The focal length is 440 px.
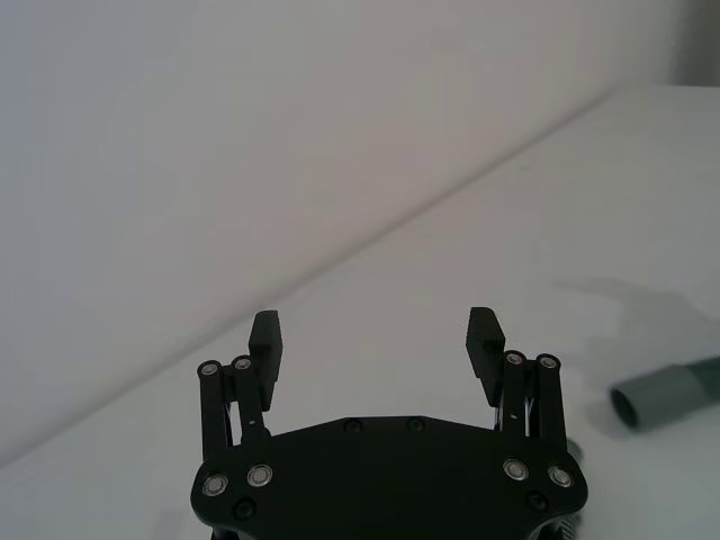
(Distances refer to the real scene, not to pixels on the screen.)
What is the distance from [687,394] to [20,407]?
0.42 meters

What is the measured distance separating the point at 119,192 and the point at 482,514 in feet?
0.96

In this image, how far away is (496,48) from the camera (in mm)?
460

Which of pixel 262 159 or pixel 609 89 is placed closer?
pixel 262 159

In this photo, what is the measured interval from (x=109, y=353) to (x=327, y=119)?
0.817 feet

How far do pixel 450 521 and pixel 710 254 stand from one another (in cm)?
39.7

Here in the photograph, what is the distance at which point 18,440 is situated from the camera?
0.29m

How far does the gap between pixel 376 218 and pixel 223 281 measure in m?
0.16

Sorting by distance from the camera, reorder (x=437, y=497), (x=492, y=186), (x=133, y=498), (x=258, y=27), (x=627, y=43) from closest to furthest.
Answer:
(x=437, y=497) < (x=133, y=498) < (x=258, y=27) < (x=492, y=186) < (x=627, y=43)

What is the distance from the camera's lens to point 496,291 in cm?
34.7

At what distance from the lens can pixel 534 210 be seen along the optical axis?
0.46m

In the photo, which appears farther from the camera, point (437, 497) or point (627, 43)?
point (627, 43)

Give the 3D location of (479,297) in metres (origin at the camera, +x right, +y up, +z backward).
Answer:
(0.094, -0.020, -0.343)

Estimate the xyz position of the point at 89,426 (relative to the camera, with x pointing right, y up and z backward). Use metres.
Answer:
(-0.178, -0.103, -0.290)

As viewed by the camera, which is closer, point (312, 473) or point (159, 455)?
point (312, 473)

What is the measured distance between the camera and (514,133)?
539 millimetres

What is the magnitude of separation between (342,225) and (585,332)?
0.23m

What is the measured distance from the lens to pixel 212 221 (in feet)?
1.11

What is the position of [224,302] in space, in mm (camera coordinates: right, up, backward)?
(-112, -25, -369)

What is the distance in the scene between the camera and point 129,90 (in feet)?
0.90

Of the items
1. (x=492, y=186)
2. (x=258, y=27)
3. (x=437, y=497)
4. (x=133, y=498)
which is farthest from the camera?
(x=492, y=186)

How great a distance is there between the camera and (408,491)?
0.295 feet

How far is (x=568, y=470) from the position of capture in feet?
0.31
